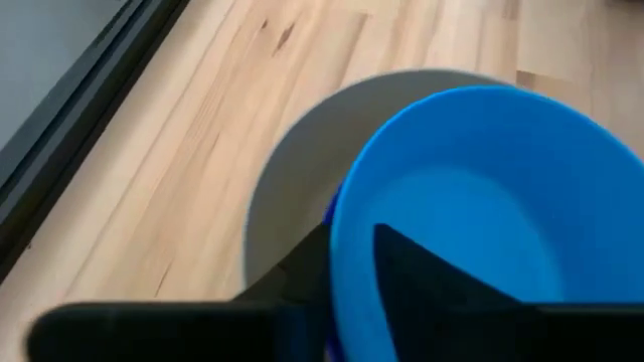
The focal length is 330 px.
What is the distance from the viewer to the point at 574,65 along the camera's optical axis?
229mm

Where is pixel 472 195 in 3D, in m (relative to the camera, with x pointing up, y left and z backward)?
(-0.005, -0.060, -0.132)

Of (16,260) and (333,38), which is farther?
(333,38)

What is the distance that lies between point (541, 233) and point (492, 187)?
1.02 inches

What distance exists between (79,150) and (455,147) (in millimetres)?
201

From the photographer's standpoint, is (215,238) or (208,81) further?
(208,81)

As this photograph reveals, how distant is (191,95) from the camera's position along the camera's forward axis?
0.688 feet

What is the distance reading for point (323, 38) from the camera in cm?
23.6

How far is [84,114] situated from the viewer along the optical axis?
0.186 m

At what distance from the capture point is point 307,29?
0.239 meters

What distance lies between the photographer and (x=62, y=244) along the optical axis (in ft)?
0.546

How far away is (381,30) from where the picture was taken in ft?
0.790

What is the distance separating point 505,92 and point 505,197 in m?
0.043

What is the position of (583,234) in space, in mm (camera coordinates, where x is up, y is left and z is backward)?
(-19, -96, -119)

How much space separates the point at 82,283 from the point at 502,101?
20.5 centimetres

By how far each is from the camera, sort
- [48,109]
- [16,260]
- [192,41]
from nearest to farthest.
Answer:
[16,260] → [48,109] → [192,41]

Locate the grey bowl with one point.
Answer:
(287, 176)

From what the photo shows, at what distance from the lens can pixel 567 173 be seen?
4.72 inches
